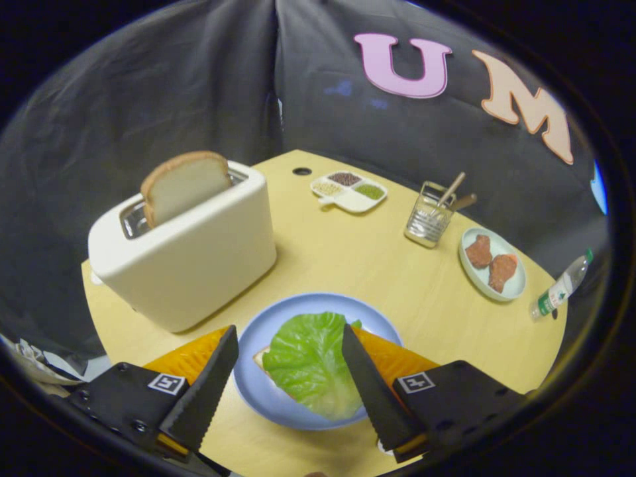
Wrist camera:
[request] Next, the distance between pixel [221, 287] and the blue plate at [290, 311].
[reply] ~0.097 m
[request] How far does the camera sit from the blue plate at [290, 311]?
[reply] ~0.269 m
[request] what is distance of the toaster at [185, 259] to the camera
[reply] ~0.182 m
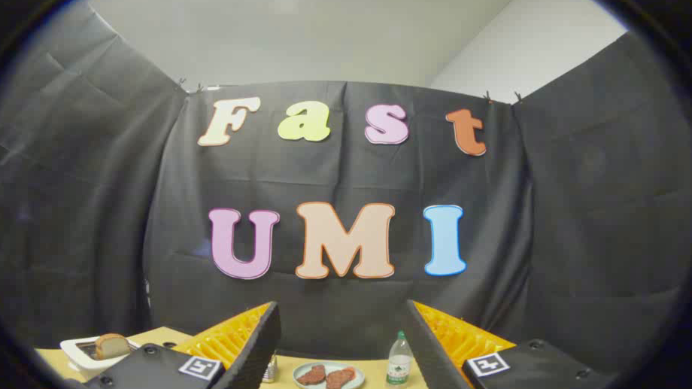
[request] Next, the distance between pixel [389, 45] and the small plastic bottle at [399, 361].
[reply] ~2.819 m
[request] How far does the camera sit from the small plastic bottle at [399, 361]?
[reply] ~0.455 m
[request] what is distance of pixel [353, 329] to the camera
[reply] ~0.777 m
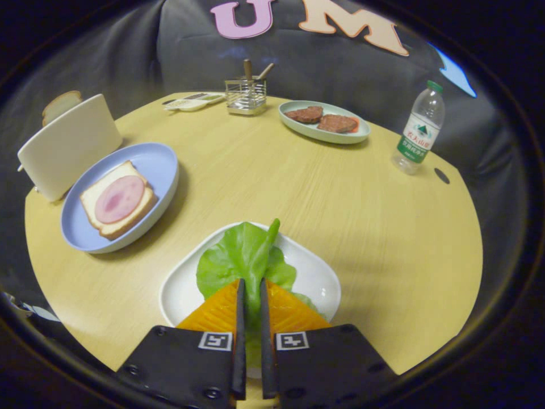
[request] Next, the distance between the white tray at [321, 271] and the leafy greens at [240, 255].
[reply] ~0.081 m
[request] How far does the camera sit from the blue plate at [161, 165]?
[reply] ~0.245 m
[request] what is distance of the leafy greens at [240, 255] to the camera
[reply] ~0.151 m
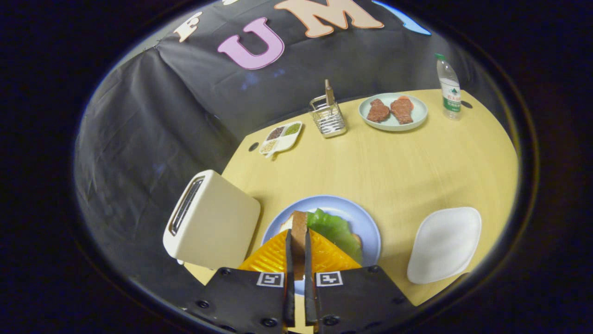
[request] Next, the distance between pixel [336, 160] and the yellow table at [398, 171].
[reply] ~0.149 m
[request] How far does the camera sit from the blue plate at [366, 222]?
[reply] ~0.212 m
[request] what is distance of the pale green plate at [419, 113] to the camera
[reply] ~0.290 m
